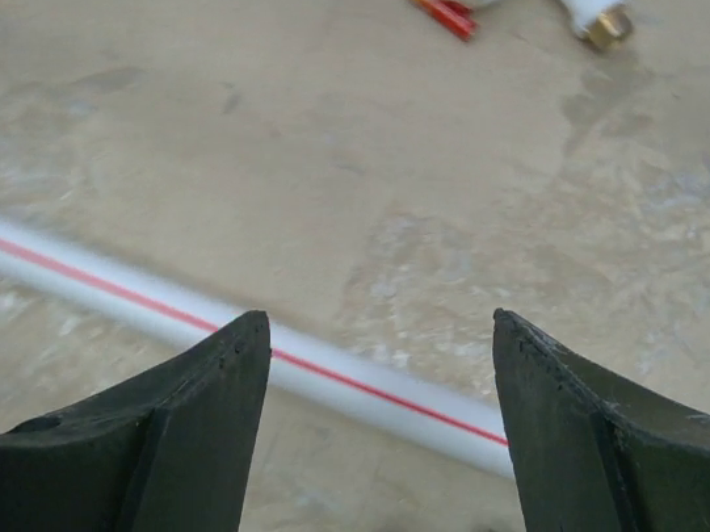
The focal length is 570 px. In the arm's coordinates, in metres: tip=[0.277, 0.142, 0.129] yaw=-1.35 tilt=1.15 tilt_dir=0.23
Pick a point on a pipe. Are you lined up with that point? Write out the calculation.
Pipe: at (16, 256)
Spot straight below the gripper: (380, 361)
Offset right in the picture ≈ -0.155 m
Offset up in the picture ≈ 0.041 m
Picture right, in the arm's axes = (cos(yaw), sin(yaw)) = (cos(-1.35), sin(-1.35)) = (0.219, -0.976)
Picture up, in the arm's axes = (-sin(yaw), cos(yaw)) = (0.976, 0.219)
Move = offset right × picture right + offset up × picture up = -0.155 × (0.219, -0.976) + 0.041 × (0.976, 0.219) = (0.006, 0.160) m
New position = tip + move = (0.277, 0.142) + (0.006, 0.160) = (0.283, 0.302) m
Length of the move = √(0.006² + 0.160²) = 0.160 m
Lined up (within 0.02 m)? 0.160 ≥ 0.02, so no
